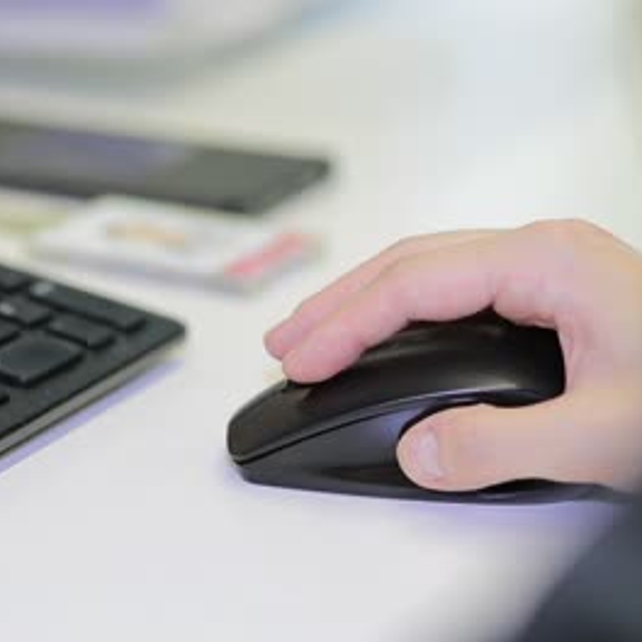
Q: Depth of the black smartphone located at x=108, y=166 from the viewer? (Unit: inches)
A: 35.9 inches.
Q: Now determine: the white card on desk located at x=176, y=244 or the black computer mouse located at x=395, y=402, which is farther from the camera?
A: The white card on desk.
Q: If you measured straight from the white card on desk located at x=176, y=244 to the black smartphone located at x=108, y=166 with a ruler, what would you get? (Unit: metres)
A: 0.084 metres.
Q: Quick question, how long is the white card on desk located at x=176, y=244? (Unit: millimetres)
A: 86 millimetres.
